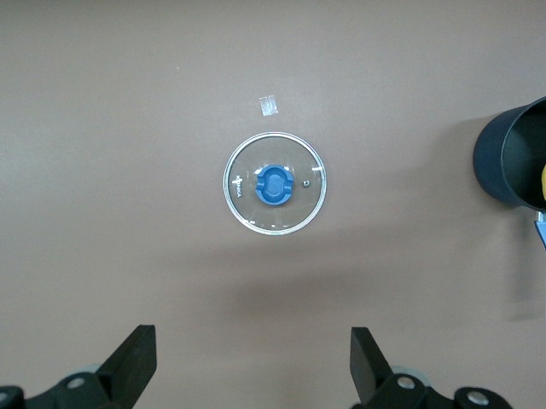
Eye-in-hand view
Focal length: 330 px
Report the point-to-point distance between the point at 397,129 and the point at 357,263. (Unit: inches) Format: JSON
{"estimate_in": 9.2}
Measure the straight-line distance from the point at 531,239 to the point at 363,262. (Unit: inches) Format: JSON
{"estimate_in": 11.3}
What depth would a depth sensor at the camera report for the point at 363,262 (inches)? Format: JSON
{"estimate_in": 22.2}
Of the two, the point at 107,375 and the point at 531,239, which is closest to the camera? Format: JSON
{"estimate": "point at 107,375"}
Tell me the distance from the viewpoint to the point at 406,226. (Unit: inches) Format: JSON
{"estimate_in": 21.9}
